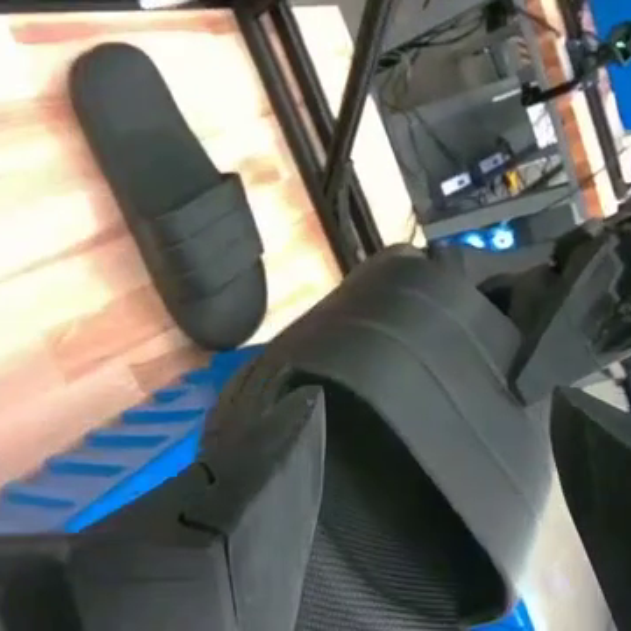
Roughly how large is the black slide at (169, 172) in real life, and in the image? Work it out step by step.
Real span ~ 26.2 cm
Edges: (109, 44), (247, 337)
Span in pixels = sqrt((247 - 109)**2 + (337 - 44)**2) = 324 px
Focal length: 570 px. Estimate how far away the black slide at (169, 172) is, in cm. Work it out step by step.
Distance = focal length * real span / span in pixels = 570 * 26.2 / 324 = 46.1 cm
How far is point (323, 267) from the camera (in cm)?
64.1
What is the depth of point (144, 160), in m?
0.46
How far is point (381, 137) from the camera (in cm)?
76.2
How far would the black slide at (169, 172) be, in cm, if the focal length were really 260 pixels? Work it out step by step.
Distance = focal length * real span / span in pixels = 260 * 26.2 / 324 = 21.0 cm
